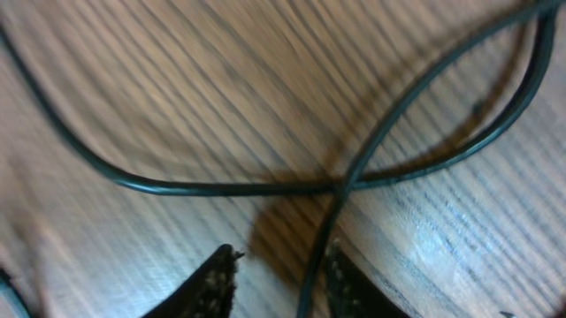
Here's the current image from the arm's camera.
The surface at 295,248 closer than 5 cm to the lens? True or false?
false
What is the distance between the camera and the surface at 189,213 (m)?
0.11 m, roughly.
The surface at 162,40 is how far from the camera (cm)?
The surface at 162,40 sits about 11 cm away.
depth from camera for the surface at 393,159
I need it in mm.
Close to 102 mm.
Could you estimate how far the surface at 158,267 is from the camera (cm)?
I'd say 11 cm.
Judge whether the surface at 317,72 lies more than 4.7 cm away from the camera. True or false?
true
